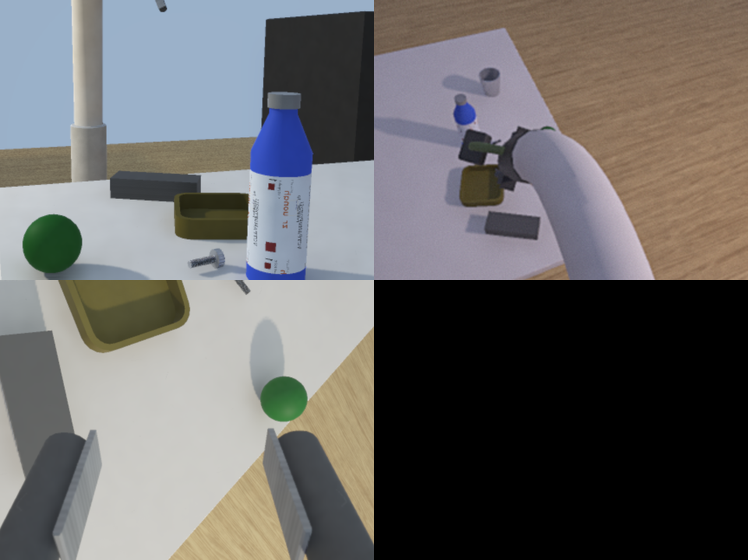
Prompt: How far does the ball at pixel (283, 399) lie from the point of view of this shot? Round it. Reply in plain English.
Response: The ball at pixel (283, 399) lies at roughly 16 inches from the camera.

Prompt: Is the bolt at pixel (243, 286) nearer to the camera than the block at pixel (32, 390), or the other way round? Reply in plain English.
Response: Comparing the block at pixel (32, 390) and the bolt at pixel (243, 286), the smaller distance from the camera belongs to the block.

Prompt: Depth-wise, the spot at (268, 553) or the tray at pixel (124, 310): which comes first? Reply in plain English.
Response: In the comparison between the spot at (268, 553) and the tray at pixel (124, 310), the closer to the camera is the tray at pixel (124, 310).

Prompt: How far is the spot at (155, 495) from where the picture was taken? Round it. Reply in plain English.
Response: The camera is separated from the spot at (155, 495) by 16 inches.

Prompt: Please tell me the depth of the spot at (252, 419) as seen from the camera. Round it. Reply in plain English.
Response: The camera sees the spot at (252, 419) at a depth of 18 inches.

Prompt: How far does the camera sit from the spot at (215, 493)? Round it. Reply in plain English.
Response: Along the camera's viewing axis, the spot at (215, 493) is 17 inches out.

